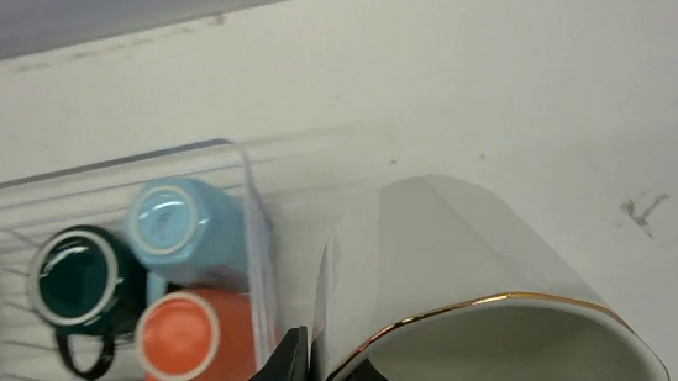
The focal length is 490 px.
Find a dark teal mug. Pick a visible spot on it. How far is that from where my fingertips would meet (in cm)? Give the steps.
Where the fingertips would meet: at (321, 320), depth ≈ 14.9 cm
Dark teal mug: at (87, 279), depth ≈ 35.6 cm
Forward = object depth - fingertip depth = 35.6 - 14.9 = 20.7 cm
Right of the fingertips ≈ -17.5 cm
Down from the fingertips ≈ -0.5 cm
Distance = √(forward² + right² + down²) = √(20.7² + (-17.5)² + (-0.5)²) = 27.1 cm
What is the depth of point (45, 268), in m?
0.36
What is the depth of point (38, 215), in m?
0.51
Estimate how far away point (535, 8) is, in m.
0.44
